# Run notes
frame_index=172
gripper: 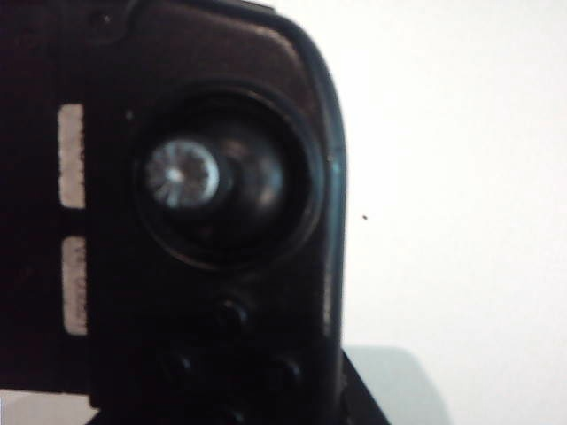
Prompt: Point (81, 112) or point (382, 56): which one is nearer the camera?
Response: point (81, 112)

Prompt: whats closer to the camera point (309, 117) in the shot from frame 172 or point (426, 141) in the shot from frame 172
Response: point (309, 117) in the shot from frame 172

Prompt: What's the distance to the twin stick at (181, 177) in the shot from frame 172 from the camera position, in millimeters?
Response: 68 mm

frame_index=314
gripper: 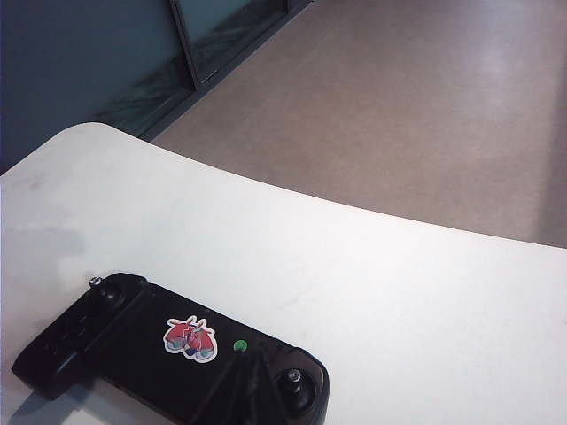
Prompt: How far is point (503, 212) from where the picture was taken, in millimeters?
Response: 1304 mm

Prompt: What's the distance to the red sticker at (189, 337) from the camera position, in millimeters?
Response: 311 mm

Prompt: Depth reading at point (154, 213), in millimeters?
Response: 437 mm

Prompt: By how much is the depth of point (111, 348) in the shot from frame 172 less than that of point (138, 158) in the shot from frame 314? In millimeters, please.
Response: 427 mm

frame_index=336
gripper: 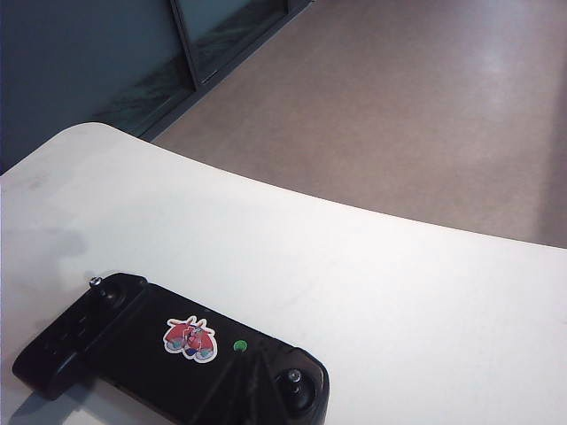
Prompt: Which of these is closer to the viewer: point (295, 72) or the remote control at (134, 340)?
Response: the remote control at (134, 340)

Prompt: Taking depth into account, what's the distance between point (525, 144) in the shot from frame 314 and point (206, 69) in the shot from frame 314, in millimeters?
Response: 1418 mm

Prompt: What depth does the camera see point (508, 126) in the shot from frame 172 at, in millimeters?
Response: 95 mm

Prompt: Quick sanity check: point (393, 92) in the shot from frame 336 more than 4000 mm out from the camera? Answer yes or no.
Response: no

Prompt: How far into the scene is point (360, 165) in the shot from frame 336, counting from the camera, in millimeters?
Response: 1521 mm

